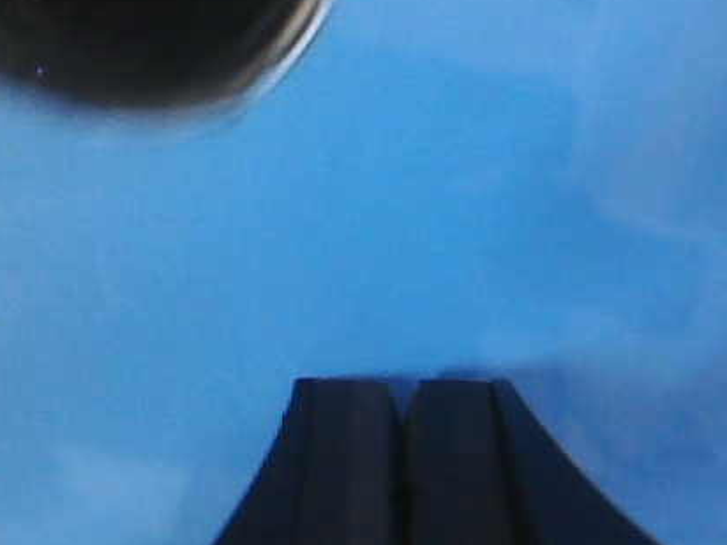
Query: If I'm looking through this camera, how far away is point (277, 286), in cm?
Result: 12.0 centimetres
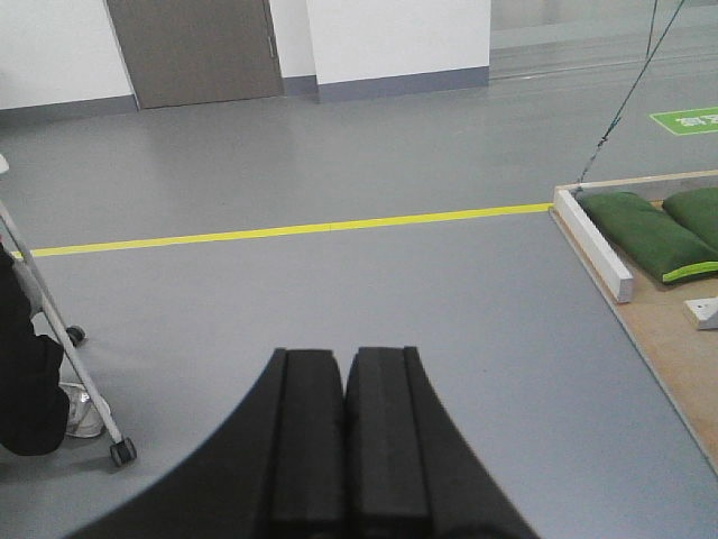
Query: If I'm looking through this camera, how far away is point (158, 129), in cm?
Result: 316.5 centimetres
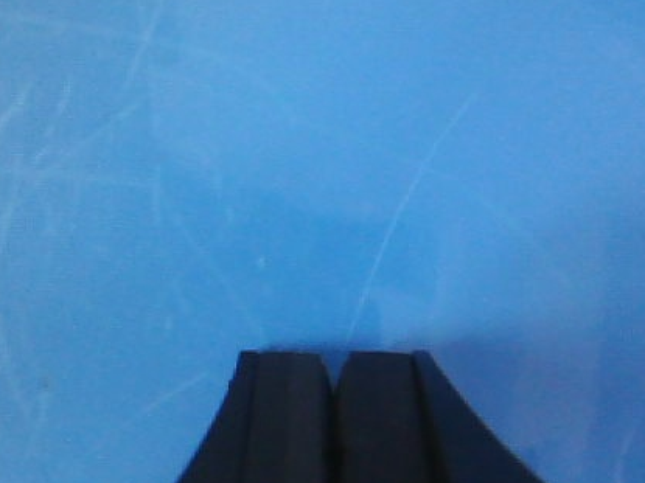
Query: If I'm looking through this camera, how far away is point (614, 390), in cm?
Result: 12.9 centimetres
